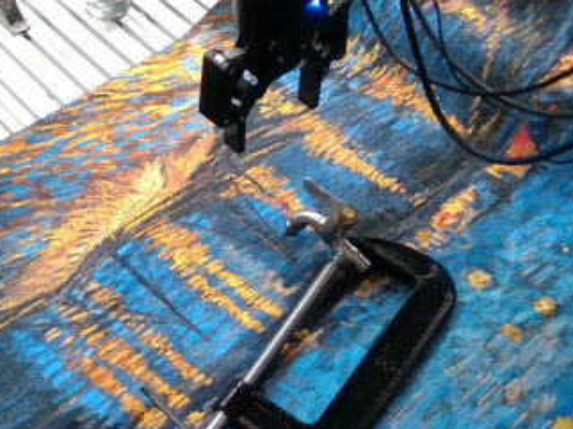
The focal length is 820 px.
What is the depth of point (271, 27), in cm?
63.4
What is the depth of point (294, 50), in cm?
68.9
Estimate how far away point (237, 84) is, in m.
0.686
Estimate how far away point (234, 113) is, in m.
0.688
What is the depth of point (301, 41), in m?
0.678
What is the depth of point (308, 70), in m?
0.744
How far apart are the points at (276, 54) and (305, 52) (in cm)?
3.2
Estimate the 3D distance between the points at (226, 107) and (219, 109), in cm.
0.7
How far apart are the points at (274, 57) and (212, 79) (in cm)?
5.4
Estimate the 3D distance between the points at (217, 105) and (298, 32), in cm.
8.6
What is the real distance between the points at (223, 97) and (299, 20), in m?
0.085
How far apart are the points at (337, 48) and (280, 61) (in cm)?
8.1
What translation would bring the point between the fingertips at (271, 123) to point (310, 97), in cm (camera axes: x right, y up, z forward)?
3.6, 2.6, 0.8
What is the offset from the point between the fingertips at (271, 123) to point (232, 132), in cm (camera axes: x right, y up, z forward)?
-3.5, -1.6, -4.3
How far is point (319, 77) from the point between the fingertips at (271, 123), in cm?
5.9
